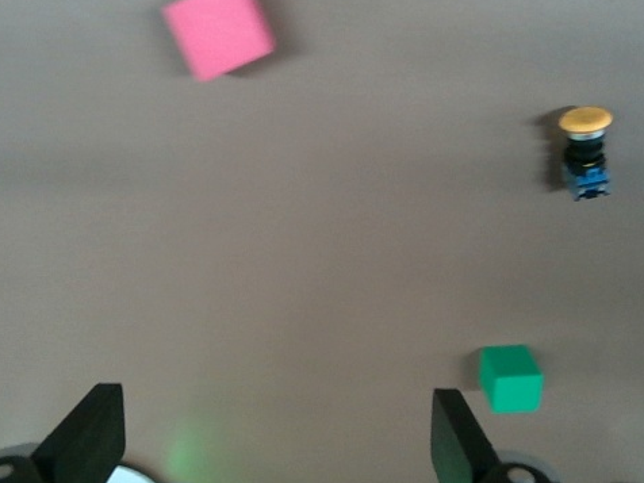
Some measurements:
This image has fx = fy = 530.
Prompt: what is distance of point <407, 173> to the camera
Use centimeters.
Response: 49.8

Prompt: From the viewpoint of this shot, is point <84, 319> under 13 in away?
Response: no

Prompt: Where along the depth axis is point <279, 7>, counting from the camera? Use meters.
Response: 0.429

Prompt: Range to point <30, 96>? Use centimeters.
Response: 45.9

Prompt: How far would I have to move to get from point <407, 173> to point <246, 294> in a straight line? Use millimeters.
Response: 209

